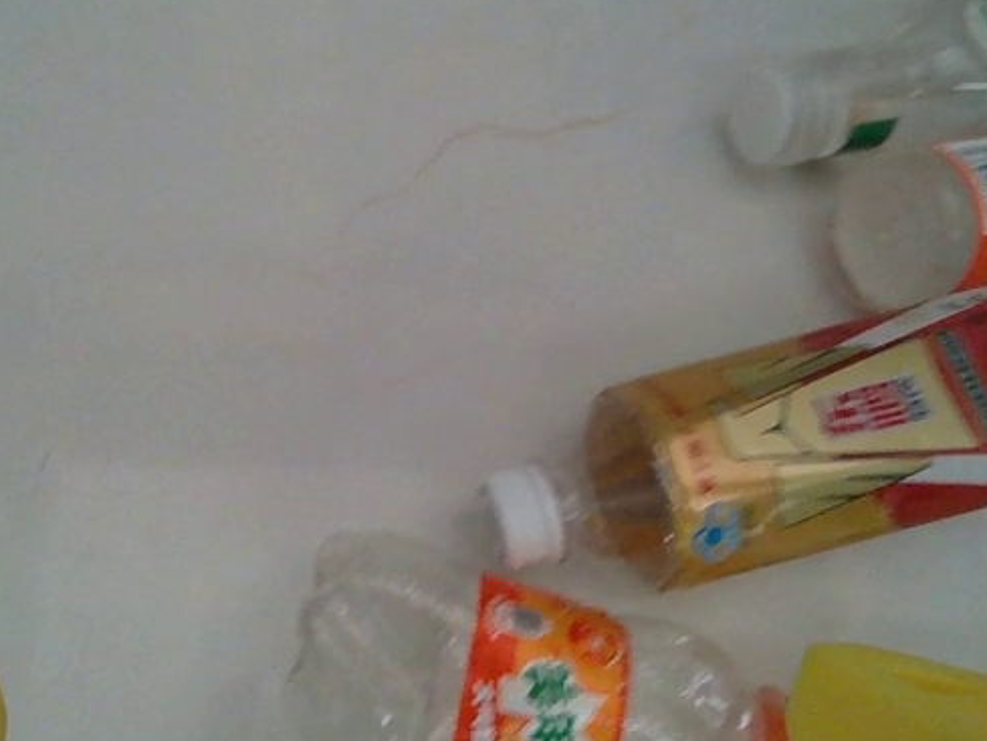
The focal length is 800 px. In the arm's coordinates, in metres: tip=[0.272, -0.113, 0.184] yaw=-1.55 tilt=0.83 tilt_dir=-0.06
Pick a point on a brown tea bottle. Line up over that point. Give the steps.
Brown tea bottle: pixel (786, 441)
Where the gripper would land: (355, 697)
Error right in the image ≈ 0.118 m
Error up in the image ≈ 0.066 m
Image right, in the arm's axes = (cos(yaw), sin(yaw)) = (cos(-1.55), sin(-1.55)) = (0.021, -1.000)
Image up, in the arm's axes = (-sin(yaw), cos(yaw)) = (1.000, 0.021)
Move = error right × image right + error up × image up = 0.118 × (0.021, -1.000) + 0.066 × (1.000, 0.021) = (0.068, -0.117) m
New position = tip + move = (0.272, -0.113) + (0.068, -0.117) = (0.340, -0.230) m
Length of the move = √(0.068² + (-0.117)²) = 0.135 m
Lined up to begin with (within 0.02 m)? 0.135 ≥ 0.02, so no
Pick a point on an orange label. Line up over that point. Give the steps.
Orange label: pixel (543, 683)
Where the gripper would land: (355, 697)
Error right in the image ≈ 0.047 m
Error up in the image ≈ 0.003 m
Image right, in the arm's axes = (cos(yaw), sin(yaw)) = (cos(-1.55), sin(-1.55)) = (0.021, -1.000)
Image up, in the arm's axes = (-sin(yaw), cos(yaw)) = (1.000, 0.021)
Move = error right × image right + error up × image up = 0.047 × (0.021, -1.000) + 0.003 × (1.000, 0.021) = (0.004, -0.047) m
New position = tip + move = (0.272, -0.113) + (0.004, -0.047) = (0.276, -0.160) m
Length of the move = √(0.004² + (-0.047)²) = 0.047 m
Lined up to begin with (within 0.02 m)? 0.047 ≥ 0.02, so no
